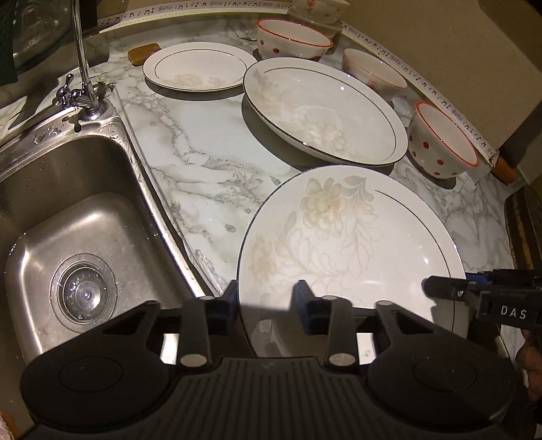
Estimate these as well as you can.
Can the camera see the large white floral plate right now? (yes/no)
Yes
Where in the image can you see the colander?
Not visible
